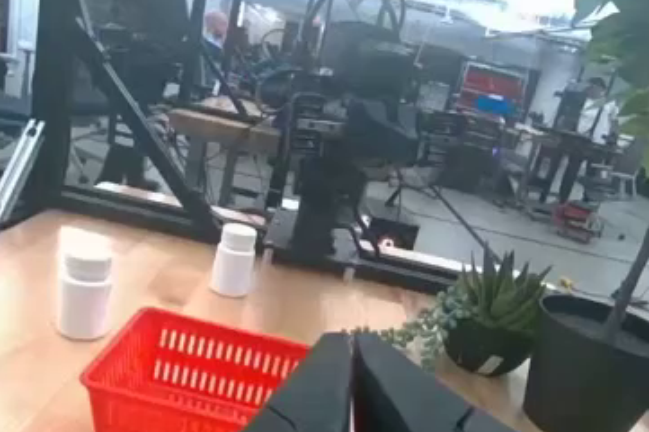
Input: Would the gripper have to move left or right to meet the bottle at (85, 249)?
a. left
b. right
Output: a.
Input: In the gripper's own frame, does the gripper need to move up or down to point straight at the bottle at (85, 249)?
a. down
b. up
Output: a.
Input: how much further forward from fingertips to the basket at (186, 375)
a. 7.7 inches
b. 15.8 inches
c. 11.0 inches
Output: c.
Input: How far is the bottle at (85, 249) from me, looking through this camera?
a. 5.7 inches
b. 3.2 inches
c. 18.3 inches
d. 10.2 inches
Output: c.
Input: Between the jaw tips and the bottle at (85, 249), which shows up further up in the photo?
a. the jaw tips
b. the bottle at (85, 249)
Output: b.
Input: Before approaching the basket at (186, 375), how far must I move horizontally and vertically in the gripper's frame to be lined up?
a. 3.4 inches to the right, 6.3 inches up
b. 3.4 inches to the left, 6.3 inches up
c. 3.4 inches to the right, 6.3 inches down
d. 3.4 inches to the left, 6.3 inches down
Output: d.
